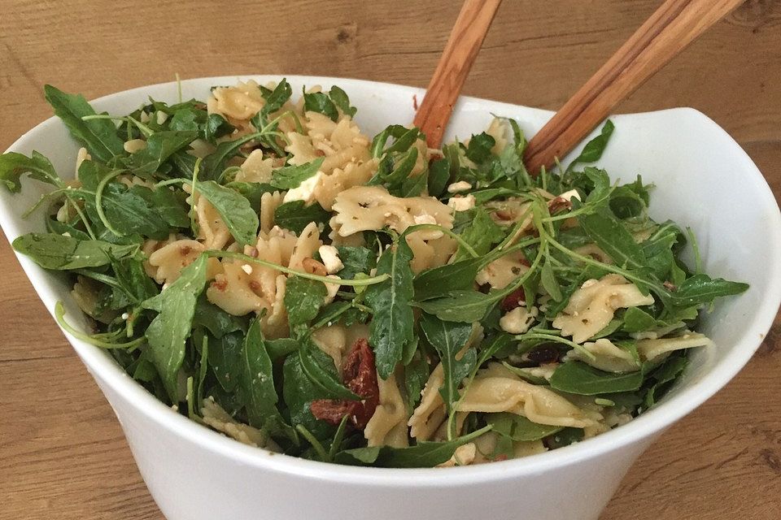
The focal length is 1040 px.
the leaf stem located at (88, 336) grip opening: 0.3 centimeters.
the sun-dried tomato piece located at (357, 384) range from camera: 37.6 centimeters.
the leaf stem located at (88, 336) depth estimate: 35.9 centimeters.
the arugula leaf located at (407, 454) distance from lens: 34.8 centimeters.
